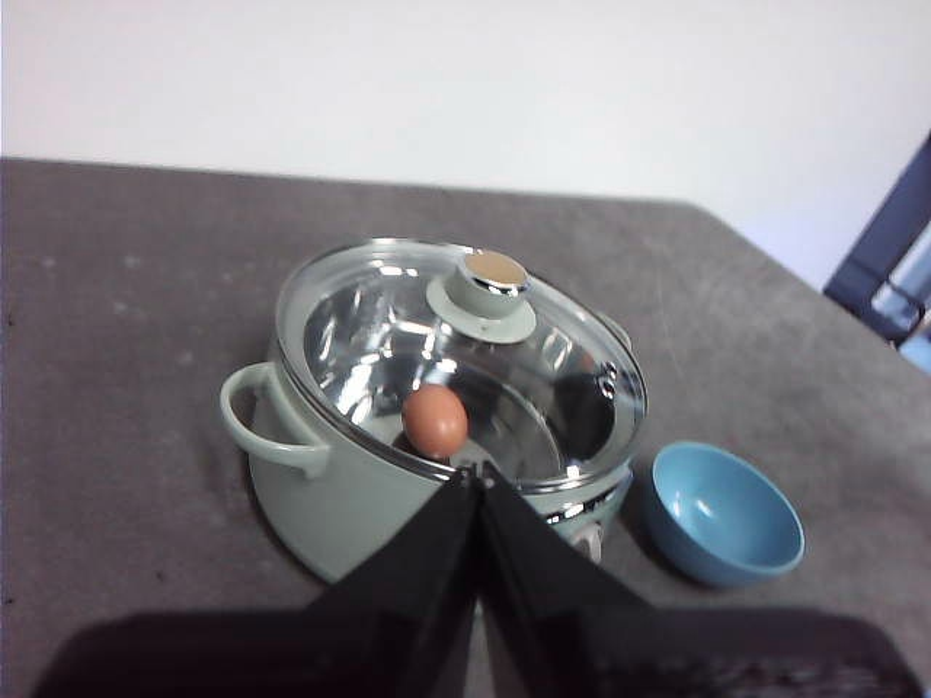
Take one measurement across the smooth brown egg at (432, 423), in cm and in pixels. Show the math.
Actual size ≈ 4.5 cm
Edge pixels: (402, 423), (469, 423)
Apparent size = 469 - 402 = 67 px
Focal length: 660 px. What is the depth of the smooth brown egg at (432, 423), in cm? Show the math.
Distance from the camera = focal length × actual size / apparent size = 660 × 4.5 / 67 = 44.3 cm
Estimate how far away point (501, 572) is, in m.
0.094
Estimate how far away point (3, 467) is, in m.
0.411
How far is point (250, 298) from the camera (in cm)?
61.9
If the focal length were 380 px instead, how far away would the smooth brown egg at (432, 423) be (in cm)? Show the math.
Distance from the camera = focal length × actual size / apparent size = 380 × 4.5 / 67 = 25.5 cm
